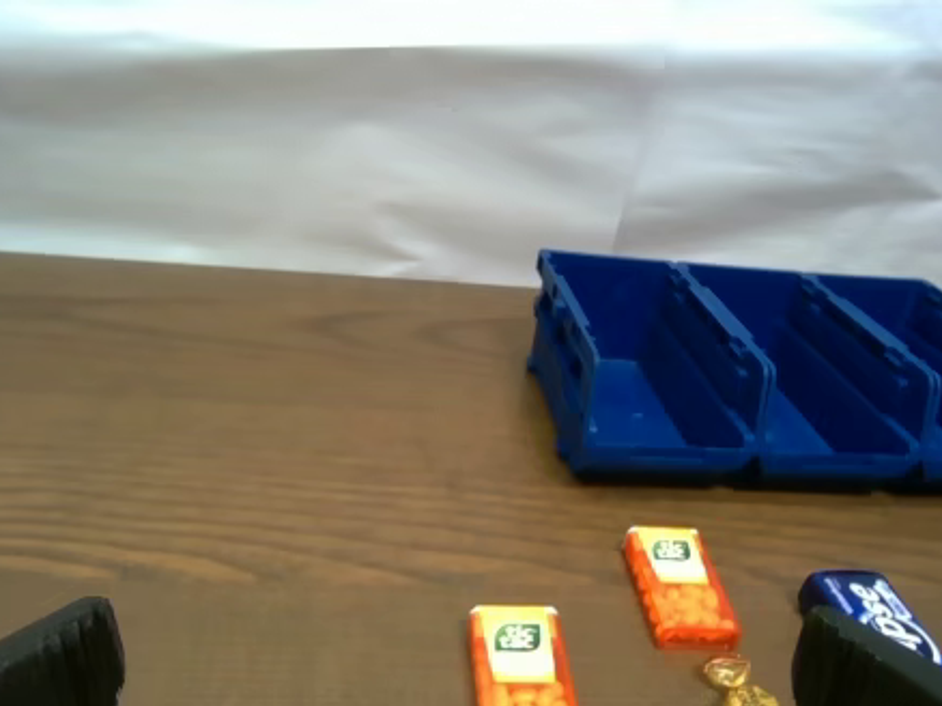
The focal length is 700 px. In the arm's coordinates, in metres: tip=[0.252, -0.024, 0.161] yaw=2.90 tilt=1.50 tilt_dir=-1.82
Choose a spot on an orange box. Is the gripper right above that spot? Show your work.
Orange box: pixel (527, 702)
Going straight down, the gripper lands: below the picture
Offset right in the picture ≈ 0.047 m
Offset up in the picture ≈ 0.106 m
Picture right, in the arm's axes = (cos(yaw), sin(yaw)) = (cos(2.90), sin(2.90)) = (-0.971, 0.239)
Picture up, in the arm's axes = (-sin(yaw), cos(yaw)) = (-0.239, -0.971)
Move = offset right * picture right + offset up * picture up = 0.047 * (-0.971, 0.239) + 0.106 * (-0.239, -0.971) = (-0.071, -0.092) m
New position = tip + move = (0.252, -0.024) + (-0.071, -0.092) = (0.181, -0.116) m
Length of the move = sqrt((-0.071)^2 + (-0.092)^2) = 0.116 m
Lined up (within 0.02 m)? 0.116 >= 0.02, so no
